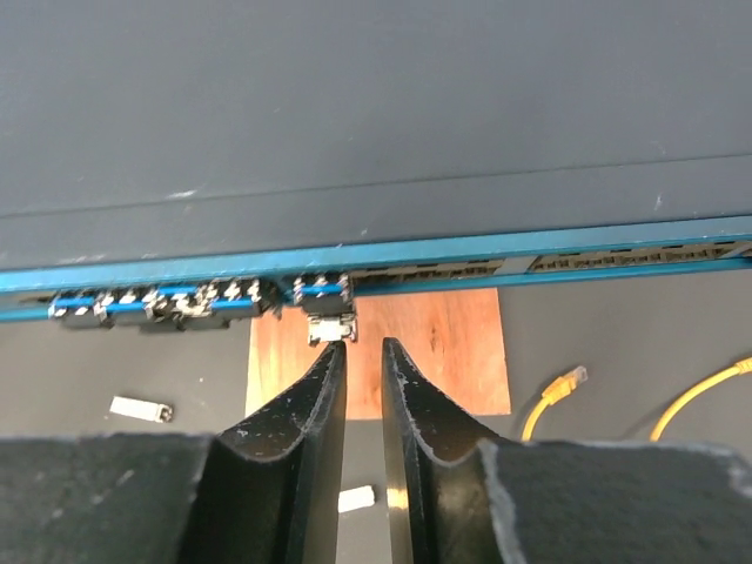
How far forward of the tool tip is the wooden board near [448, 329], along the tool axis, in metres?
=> ~0.146 m.
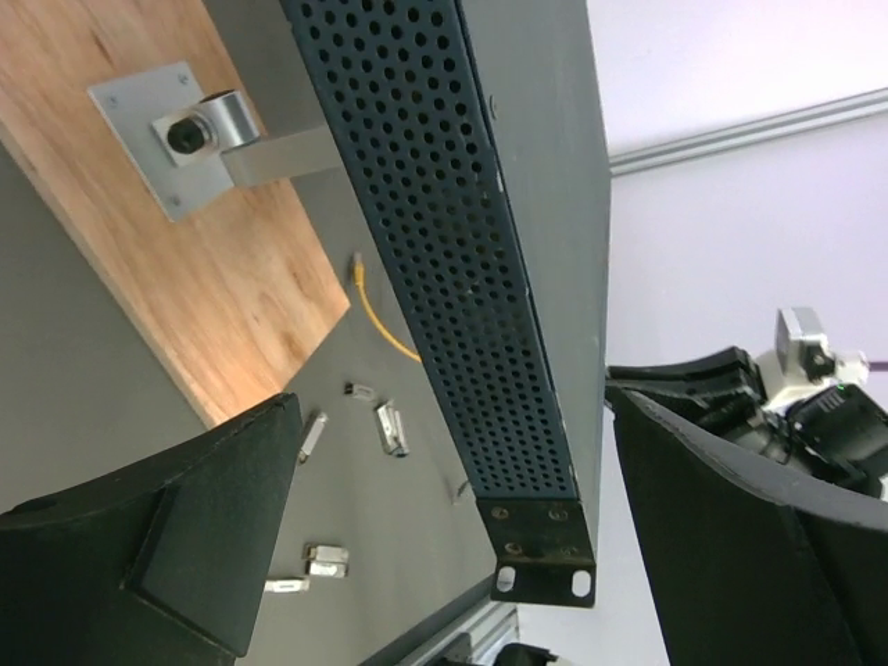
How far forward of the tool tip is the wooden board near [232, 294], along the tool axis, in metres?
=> ~0.233 m.
